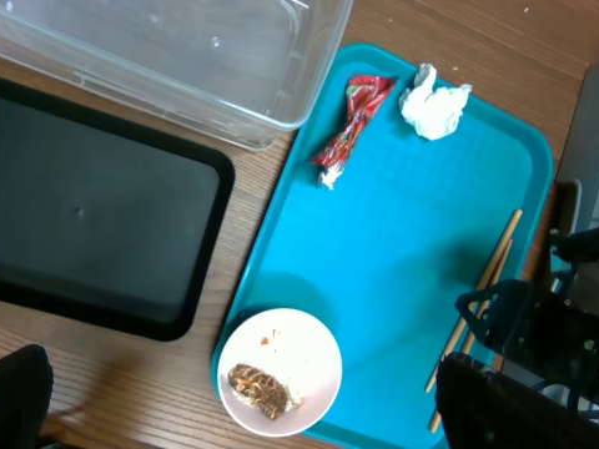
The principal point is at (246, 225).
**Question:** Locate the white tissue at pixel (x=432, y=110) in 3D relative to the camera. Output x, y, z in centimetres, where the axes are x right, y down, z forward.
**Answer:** (19.9, -12.3, 42.9)

